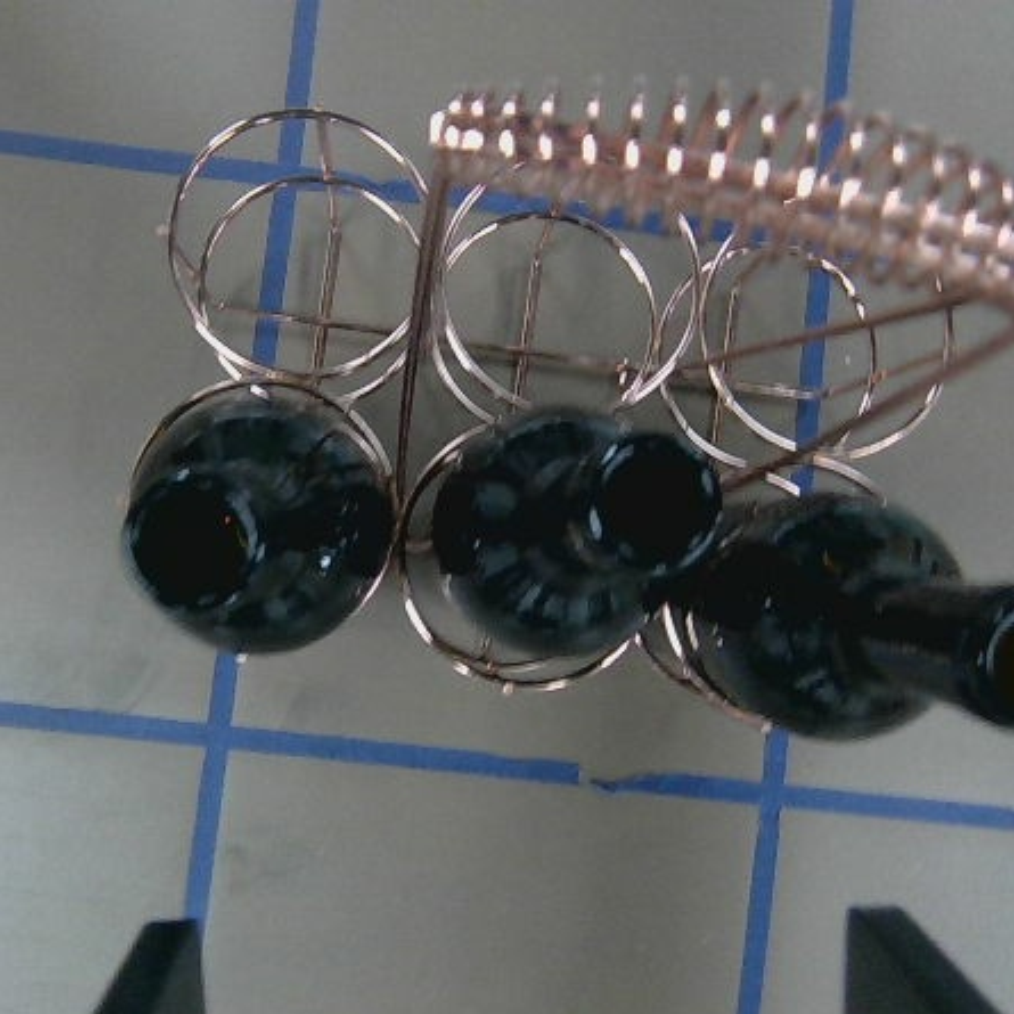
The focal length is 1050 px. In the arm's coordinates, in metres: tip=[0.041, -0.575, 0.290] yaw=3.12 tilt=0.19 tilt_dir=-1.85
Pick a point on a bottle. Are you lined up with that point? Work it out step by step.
Bottle: pixel (258, 522)
Where the gripper would land: (438, 745)
Gap right in the picture ≈ -0.042 m
Gap up in the picture ≈ 0.067 m
Picture right, in the arm's axes = (cos(yaw), sin(yaw)) = (cos(3.12), sin(3.12)) = (-1.000, 0.022)
Picture up, in the arm's axes = (-sin(yaw), cos(yaw)) = (-0.022, -1.000)
Move = gap right · picture right + gap up · picture up = -0.042 · (-1.000, 0.022) + 0.067 · (-0.022, -1.000) = (0.041, -0.068) m
New position = tip + move = (0.041, -0.575) + (0.041, -0.068) = (0.082, -0.643) m
Distance to move = √(0.041² + (-0.068)²) = 0.079 m
Lined up (within 0.02 m)? 0.079 ≥ 0.02, so no
